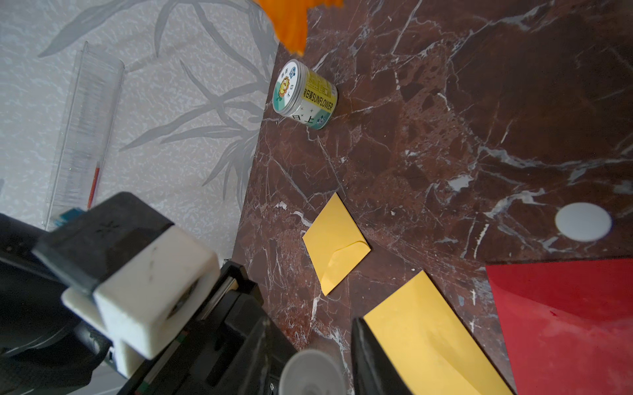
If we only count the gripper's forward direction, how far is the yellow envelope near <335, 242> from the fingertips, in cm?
about 22.0 centimeters
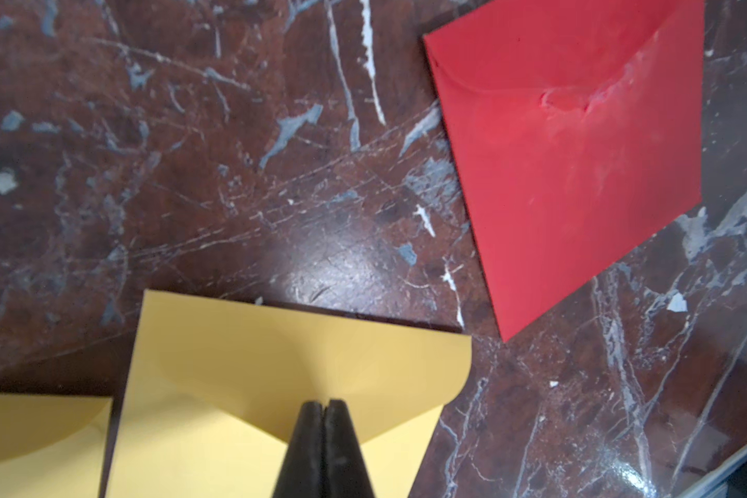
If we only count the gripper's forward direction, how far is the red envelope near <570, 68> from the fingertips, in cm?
about 5.4 centimeters
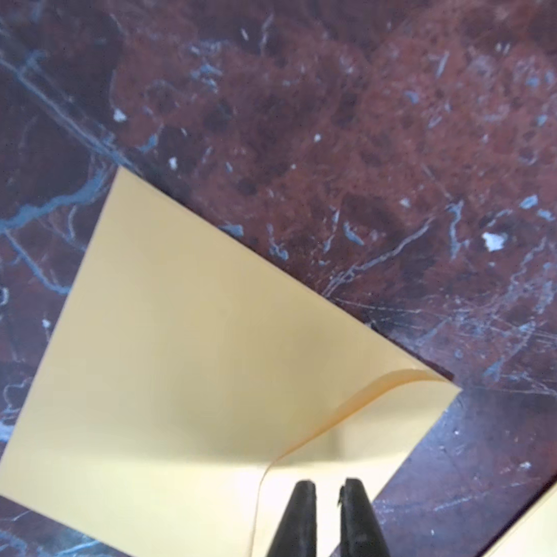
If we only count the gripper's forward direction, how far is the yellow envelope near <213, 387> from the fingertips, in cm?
about 1.9 centimeters
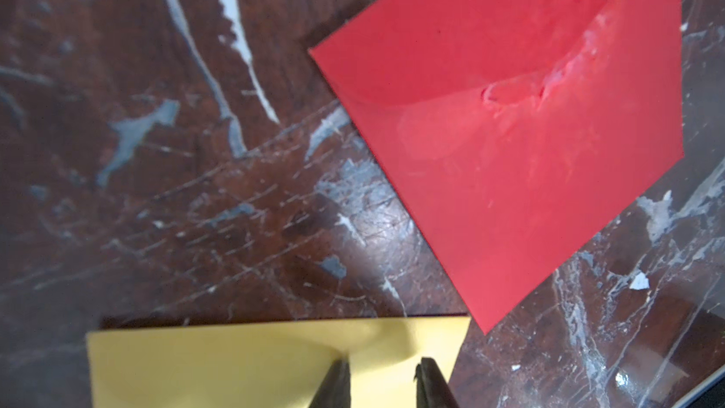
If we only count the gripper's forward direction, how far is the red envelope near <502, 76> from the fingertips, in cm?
about 2.2 centimeters
